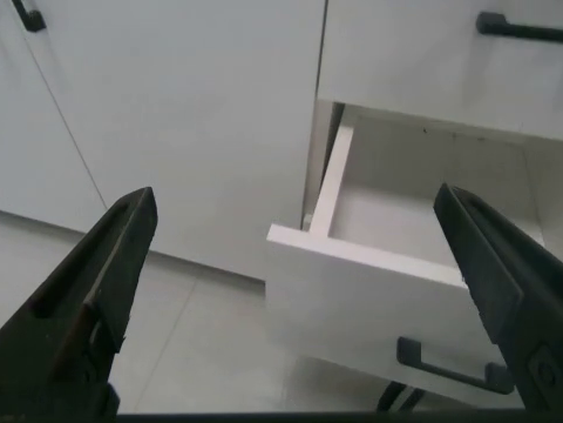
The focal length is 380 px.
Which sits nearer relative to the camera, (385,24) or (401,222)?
(385,24)

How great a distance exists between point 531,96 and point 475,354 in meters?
0.239

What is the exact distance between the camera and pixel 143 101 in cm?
47.9

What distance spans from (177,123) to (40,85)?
0.200m

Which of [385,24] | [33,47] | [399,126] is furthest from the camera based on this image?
[399,126]

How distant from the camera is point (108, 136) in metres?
0.542

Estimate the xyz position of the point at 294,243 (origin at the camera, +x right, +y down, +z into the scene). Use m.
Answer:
(0.009, 0.025, 0.291)

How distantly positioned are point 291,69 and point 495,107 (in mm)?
203

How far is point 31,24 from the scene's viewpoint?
42.3cm

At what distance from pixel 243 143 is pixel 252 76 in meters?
0.095

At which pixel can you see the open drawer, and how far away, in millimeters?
[365,253], 289 millimeters

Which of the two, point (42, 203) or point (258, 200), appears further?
point (42, 203)

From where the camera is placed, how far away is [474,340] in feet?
1.038

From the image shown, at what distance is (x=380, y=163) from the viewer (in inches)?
23.56

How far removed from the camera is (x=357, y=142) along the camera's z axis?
627 millimetres

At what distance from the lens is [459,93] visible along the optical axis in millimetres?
375

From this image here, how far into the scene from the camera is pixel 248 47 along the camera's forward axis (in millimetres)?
393

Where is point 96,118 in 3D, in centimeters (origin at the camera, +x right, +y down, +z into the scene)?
(-25.7, -12.9, 52.1)
